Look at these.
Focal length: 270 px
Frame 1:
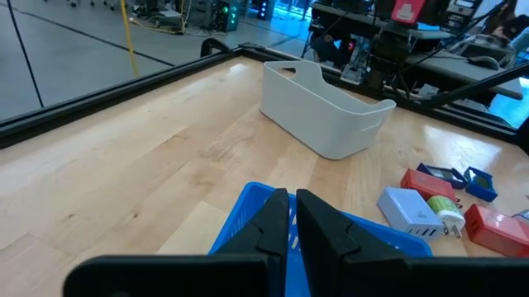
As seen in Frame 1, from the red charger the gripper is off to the left.
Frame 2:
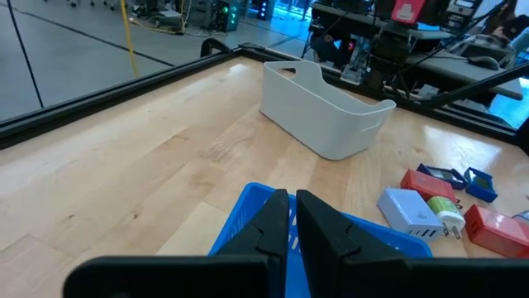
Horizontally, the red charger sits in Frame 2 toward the right.
